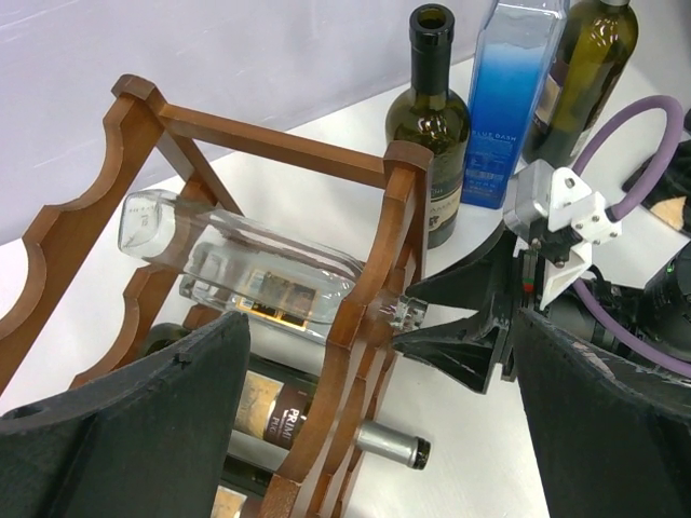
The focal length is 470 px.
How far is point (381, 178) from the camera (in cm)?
31.5
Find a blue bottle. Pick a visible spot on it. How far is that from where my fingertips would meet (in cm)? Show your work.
Where the fingertips would meet: pixel (379, 319), depth: about 14.9 cm
Blue bottle: pixel (525, 22), depth: about 33.1 cm
Forward = object depth - fingertip depth = 33.1 - 14.9 = 18.2 cm
Right of the fingertips: about 10.2 cm
Down from the fingertips: about -18.9 cm
Distance = sqrt(forward^2 + right^2 + down^2) = sqrt(18.2^2 + 10.2^2 + (-18.9)^2) = 28.2 cm
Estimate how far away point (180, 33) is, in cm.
47.9
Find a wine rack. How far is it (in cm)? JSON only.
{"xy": [147, 124], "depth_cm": 34.0}
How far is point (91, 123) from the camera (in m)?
0.516
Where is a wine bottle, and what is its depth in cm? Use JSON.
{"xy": [278, 394], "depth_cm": 41.9}
